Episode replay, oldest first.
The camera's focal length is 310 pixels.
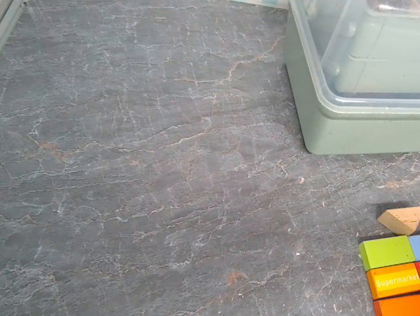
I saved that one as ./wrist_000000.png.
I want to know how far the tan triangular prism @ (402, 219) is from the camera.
0.320 m
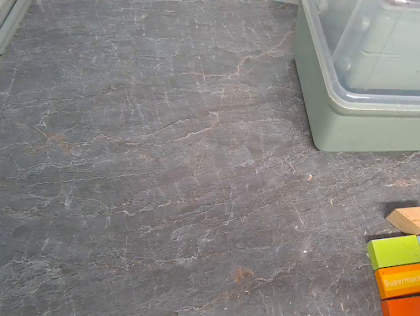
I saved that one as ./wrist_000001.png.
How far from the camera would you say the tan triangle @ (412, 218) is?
0.312 m
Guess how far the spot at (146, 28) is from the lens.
0.505 m
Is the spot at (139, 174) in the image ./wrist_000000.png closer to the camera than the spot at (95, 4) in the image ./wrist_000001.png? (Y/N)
Y
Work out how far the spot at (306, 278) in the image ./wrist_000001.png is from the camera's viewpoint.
0.313 m
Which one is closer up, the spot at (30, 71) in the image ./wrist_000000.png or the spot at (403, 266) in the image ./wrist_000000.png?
The spot at (403, 266) in the image ./wrist_000000.png
